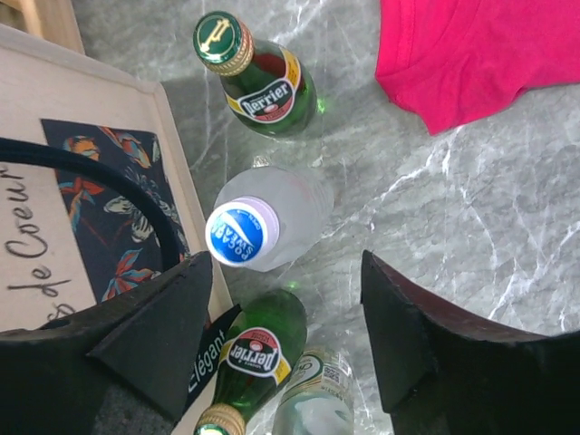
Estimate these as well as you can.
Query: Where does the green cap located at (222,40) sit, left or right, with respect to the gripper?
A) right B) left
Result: B) left
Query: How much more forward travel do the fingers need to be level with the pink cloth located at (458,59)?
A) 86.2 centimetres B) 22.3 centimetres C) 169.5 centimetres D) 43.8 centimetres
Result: B) 22.3 centimetres
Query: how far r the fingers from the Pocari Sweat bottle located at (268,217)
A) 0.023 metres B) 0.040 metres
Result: A) 0.023 metres
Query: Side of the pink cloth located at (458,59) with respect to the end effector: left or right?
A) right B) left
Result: A) right
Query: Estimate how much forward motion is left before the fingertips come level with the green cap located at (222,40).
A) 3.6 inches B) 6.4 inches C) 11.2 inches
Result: A) 3.6 inches
